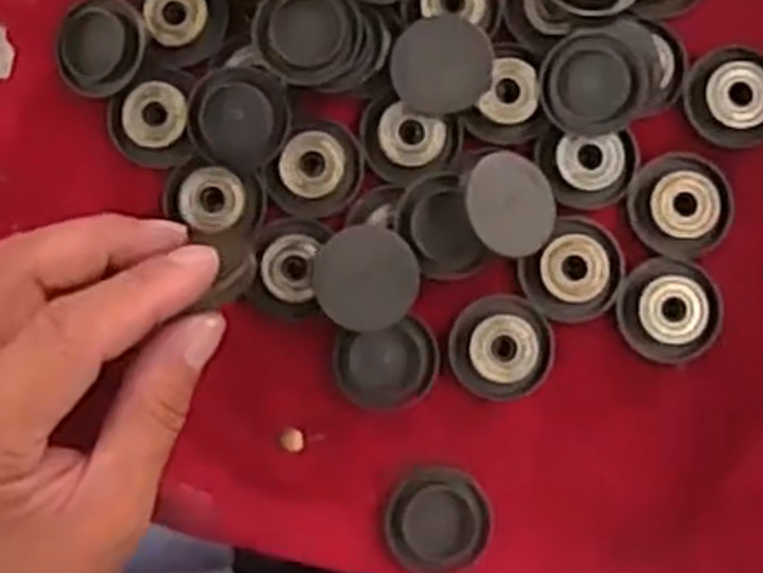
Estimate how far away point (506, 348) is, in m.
0.35
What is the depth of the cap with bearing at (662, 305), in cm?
35.7
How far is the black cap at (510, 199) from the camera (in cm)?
34.5
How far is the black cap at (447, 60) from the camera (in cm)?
35.8
